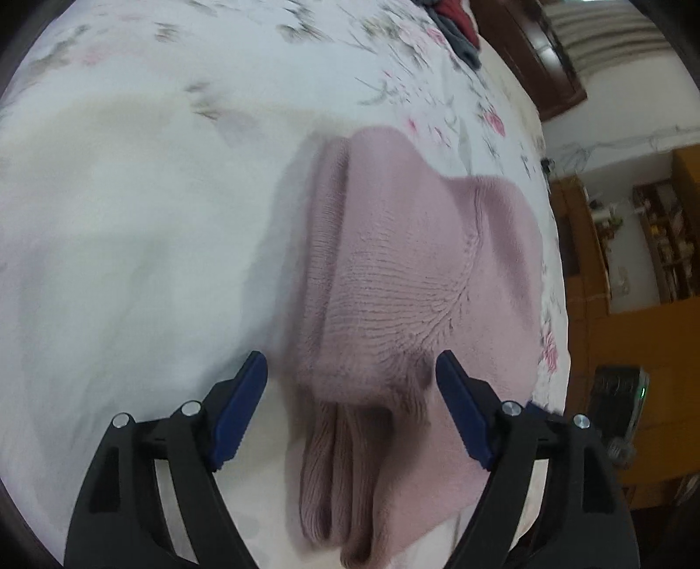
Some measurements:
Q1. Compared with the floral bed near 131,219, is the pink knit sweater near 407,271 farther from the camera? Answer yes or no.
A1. Yes

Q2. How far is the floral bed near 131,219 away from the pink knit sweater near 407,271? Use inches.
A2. 4.6 inches

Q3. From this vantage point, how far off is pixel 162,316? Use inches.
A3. 3.1 inches

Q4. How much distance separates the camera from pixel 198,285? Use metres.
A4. 0.090 metres

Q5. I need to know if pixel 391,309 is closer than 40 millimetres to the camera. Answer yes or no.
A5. No

